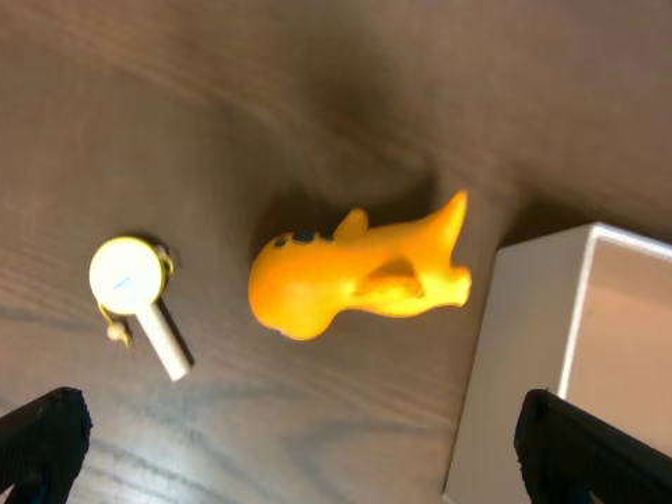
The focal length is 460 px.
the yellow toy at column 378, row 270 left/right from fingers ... 0.049 m to the right.
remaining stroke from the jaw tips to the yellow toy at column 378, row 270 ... 0.167 m.
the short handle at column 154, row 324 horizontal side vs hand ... Left.
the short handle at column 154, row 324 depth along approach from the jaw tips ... 0.181 m.
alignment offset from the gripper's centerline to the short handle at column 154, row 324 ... 0.094 m to the left, 0.105 m down.
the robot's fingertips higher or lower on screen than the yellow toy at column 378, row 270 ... Lower.
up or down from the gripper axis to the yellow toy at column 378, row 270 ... Down.
